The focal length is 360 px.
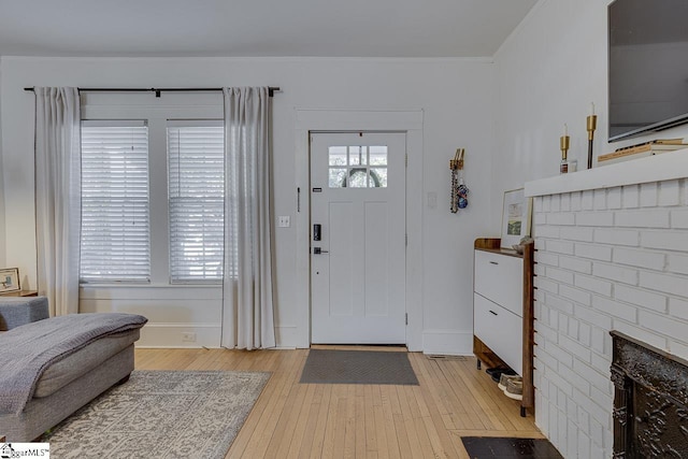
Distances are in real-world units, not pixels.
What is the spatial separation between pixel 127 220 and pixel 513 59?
12.0ft

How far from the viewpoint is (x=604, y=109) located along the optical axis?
1.82 m

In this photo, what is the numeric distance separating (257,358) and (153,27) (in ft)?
9.19

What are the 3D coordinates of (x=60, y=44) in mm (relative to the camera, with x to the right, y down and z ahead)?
(-2401, -1567, 3033)

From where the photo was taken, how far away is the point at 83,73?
3.31 m

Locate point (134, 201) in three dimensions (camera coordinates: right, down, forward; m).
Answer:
(-1.96, -0.26, 3.36)

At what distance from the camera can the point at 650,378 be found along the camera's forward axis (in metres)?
1.25

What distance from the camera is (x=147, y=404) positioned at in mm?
2318

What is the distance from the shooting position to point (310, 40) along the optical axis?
295cm

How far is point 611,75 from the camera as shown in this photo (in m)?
1.69

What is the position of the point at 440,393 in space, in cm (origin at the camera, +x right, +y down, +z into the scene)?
(67, 115, 251)

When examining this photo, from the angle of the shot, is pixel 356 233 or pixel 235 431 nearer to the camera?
pixel 235 431

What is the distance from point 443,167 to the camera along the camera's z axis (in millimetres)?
3268

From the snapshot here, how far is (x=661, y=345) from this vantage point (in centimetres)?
122

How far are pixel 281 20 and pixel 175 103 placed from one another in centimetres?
133

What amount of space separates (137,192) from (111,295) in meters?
0.99

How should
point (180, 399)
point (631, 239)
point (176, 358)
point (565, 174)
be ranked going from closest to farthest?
point (631, 239)
point (565, 174)
point (180, 399)
point (176, 358)

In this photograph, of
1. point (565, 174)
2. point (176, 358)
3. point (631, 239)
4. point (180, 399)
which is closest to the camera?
point (631, 239)

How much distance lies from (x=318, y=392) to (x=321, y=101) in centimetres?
245

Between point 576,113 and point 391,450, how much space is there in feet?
6.99

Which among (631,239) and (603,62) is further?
(603,62)

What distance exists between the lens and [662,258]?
122 centimetres

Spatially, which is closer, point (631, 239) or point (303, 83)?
point (631, 239)
